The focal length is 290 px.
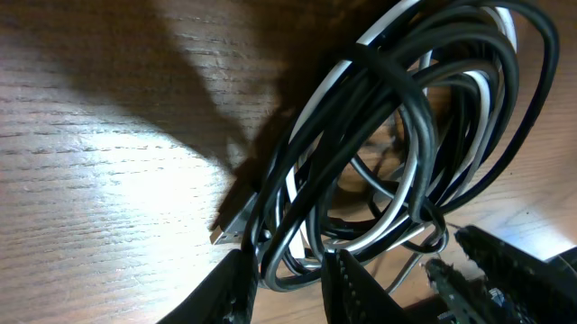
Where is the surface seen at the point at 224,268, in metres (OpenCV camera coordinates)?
(-0.018, 0.028, 0.078)

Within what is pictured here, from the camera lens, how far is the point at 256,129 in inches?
4.08

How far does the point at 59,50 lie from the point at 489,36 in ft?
0.39

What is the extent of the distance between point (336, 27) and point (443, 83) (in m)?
0.04

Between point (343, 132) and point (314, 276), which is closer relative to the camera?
point (343, 132)

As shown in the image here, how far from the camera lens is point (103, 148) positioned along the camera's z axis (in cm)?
8.6

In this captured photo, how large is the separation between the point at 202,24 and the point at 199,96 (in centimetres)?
2.1

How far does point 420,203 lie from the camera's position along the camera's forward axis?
0.338ft

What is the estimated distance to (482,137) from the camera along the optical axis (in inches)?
5.06

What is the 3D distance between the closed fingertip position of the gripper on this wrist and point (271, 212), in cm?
1.9

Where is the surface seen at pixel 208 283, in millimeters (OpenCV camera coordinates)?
(-20, 29, 70)

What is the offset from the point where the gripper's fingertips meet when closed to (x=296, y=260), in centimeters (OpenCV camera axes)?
(0.3, 0.6, 2.4)

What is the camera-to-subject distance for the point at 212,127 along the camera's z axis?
0.315 feet

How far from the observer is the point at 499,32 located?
3.64 inches

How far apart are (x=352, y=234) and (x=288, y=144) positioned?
0.186 feet

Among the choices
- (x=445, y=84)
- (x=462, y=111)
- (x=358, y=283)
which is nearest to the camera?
(x=358, y=283)

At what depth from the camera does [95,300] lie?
130 millimetres

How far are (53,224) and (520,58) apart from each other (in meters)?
0.20

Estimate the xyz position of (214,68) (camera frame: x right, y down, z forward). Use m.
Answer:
(-0.022, -0.027, 0.084)

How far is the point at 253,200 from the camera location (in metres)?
0.12

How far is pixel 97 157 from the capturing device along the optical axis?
87mm

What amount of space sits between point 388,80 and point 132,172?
8.3cm

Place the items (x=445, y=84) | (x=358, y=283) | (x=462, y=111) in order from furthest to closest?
(x=462, y=111), (x=445, y=84), (x=358, y=283)

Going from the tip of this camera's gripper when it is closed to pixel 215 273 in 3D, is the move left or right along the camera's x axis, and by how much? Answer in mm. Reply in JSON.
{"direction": "left", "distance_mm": 18}

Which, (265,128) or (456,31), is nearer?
(456,31)

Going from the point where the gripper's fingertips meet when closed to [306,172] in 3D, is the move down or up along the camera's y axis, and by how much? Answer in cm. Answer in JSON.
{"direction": "up", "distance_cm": 3.0}

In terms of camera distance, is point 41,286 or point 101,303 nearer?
point 41,286
